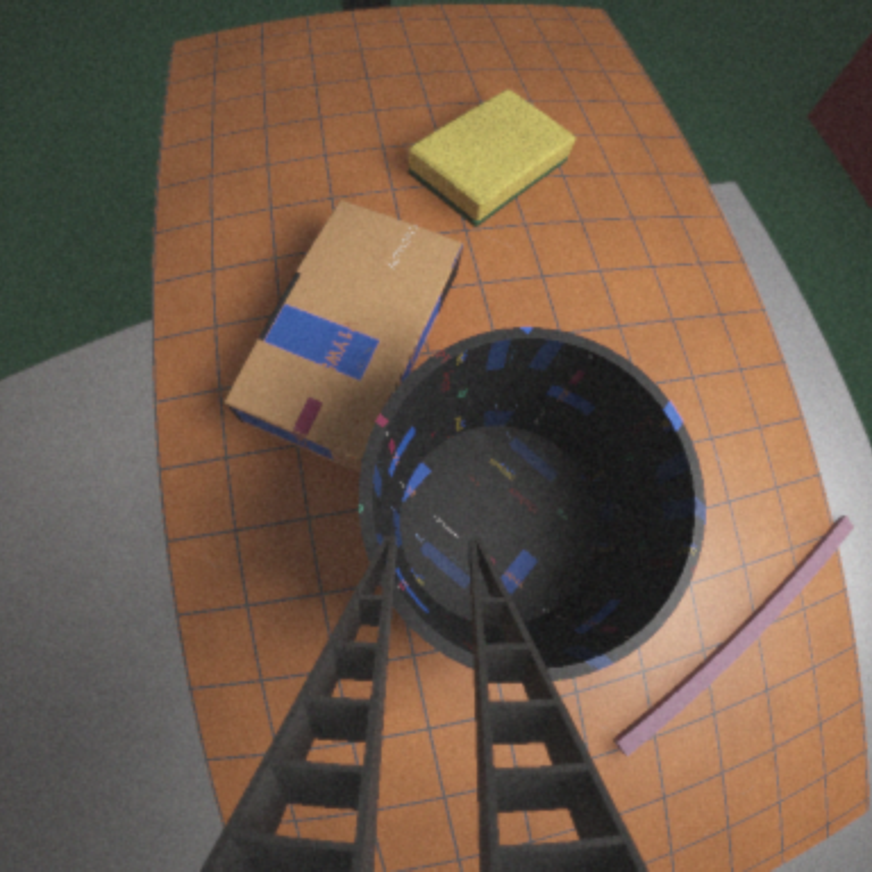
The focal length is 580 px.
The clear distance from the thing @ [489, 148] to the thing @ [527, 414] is 11.6 cm.
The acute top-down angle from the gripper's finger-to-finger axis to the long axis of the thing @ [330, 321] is 69°.
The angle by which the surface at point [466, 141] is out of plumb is 90°.
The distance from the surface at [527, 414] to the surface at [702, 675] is 16.6 cm.
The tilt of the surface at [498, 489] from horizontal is 0°.
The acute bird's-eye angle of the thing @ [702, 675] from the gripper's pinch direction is 35°.
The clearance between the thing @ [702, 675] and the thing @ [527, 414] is 7.1 cm.
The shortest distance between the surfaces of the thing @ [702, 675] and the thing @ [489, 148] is 27.5 cm.
